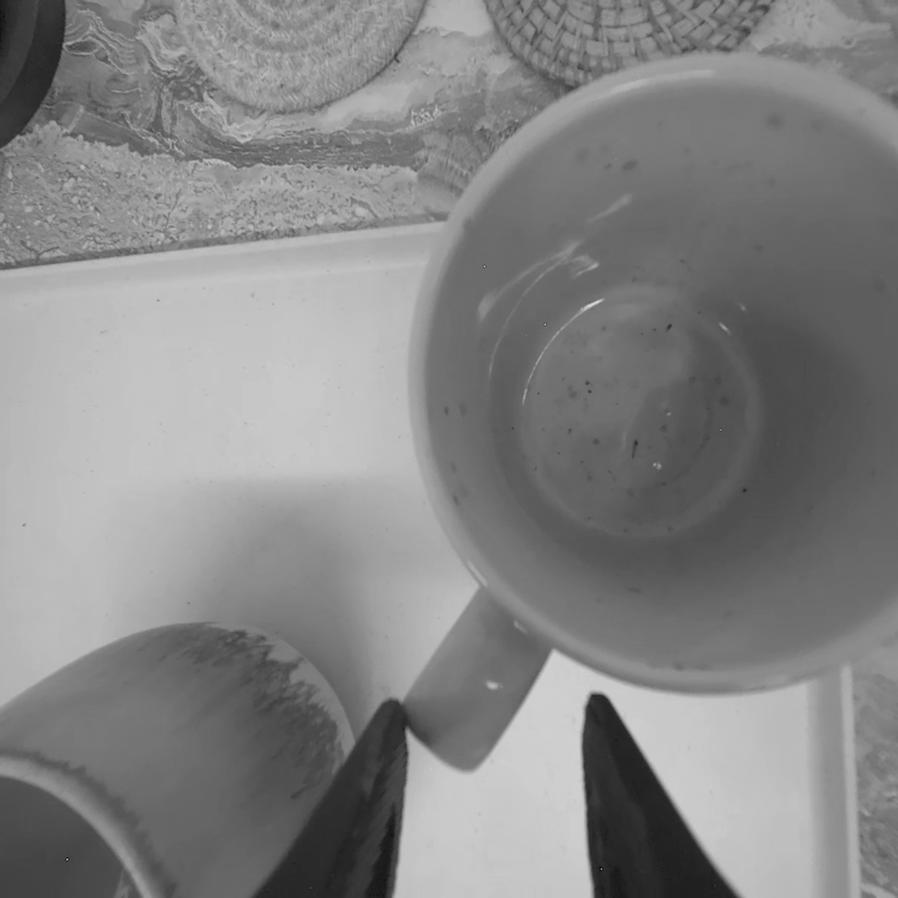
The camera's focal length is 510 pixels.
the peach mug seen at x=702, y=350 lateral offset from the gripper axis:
Right by 2.6 in.
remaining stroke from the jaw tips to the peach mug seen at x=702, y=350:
3.4 in.
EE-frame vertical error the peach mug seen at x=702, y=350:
Up by 1.6 in.
